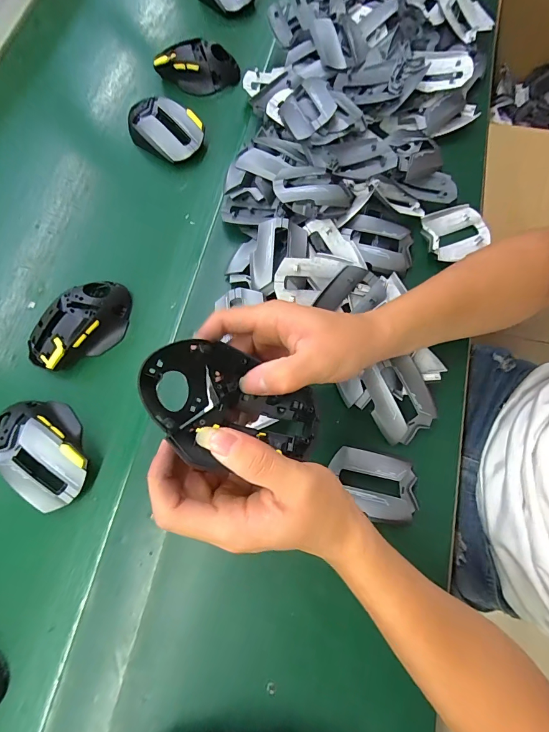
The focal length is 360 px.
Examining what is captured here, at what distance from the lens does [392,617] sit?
0.232 m

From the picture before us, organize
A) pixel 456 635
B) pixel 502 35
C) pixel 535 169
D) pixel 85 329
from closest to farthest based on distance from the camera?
1. pixel 456 635
2. pixel 85 329
3. pixel 535 169
4. pixel 502 35

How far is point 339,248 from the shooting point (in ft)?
1.246

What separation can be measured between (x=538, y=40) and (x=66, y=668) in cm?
112.4

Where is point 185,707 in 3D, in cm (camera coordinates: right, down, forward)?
(-7.0, 27.0, 28.1)

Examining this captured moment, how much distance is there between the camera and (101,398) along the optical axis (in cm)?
37.6

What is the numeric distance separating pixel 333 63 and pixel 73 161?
35.8cm

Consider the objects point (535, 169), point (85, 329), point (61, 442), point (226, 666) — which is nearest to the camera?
point (226, 666)

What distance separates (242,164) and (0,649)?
52.3 centimetres

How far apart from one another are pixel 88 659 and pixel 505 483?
1.379 feet

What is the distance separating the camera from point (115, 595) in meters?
0.305

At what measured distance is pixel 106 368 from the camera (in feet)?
1.282

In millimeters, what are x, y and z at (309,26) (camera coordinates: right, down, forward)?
(45, -431, 451)

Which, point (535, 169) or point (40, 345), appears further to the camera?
point (535, 169)

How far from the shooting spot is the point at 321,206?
0.366 metres

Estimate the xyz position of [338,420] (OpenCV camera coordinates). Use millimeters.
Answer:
(63, 54, 350)

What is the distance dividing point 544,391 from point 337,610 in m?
0.312

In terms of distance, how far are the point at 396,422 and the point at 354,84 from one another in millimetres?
411

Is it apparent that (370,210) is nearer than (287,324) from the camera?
No

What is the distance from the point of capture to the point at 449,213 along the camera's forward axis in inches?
15.73

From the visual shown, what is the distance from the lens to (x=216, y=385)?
243mm

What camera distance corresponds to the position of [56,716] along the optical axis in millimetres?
283

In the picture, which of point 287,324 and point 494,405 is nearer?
point 287,324
